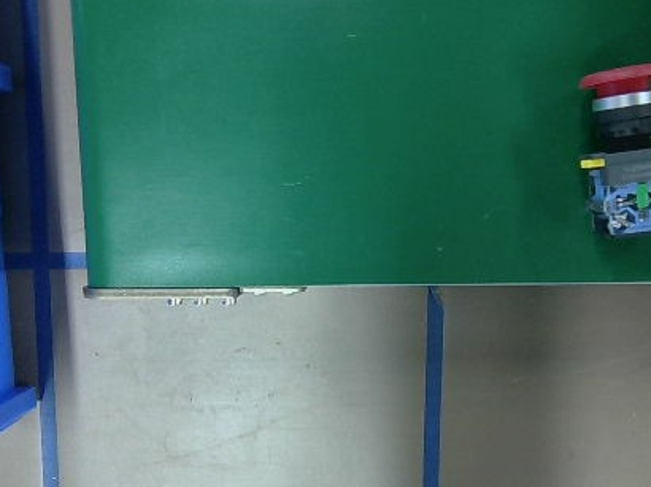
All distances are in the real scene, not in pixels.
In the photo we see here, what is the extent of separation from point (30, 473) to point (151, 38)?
0.279m

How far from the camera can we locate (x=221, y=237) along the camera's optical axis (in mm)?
380

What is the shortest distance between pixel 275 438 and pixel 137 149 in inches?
7.68

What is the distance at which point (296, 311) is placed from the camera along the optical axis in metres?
0.450

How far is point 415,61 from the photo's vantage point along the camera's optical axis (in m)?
0.371

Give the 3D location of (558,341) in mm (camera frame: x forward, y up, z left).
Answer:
(443, -60, -143)

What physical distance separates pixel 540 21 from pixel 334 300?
19.4 centimetres

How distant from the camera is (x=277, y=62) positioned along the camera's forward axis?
0.374m

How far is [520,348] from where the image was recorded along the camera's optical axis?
0.444 metres

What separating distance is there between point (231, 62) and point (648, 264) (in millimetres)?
233

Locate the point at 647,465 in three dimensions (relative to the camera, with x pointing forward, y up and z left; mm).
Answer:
(444, -139, -201)

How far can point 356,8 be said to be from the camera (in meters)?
0.370

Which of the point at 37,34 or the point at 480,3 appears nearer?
the point at 480,3

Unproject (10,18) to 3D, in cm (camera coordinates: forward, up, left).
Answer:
(44.8, 13.0, 18.3)

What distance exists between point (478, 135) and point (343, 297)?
0.133 metres

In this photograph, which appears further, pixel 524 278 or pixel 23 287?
pixel 23 287

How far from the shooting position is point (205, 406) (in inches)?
17.96

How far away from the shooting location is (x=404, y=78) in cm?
37.2

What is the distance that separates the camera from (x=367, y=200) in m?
0.375

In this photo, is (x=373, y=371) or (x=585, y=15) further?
(x=373, y=371)

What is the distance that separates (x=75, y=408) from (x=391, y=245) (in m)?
0.231
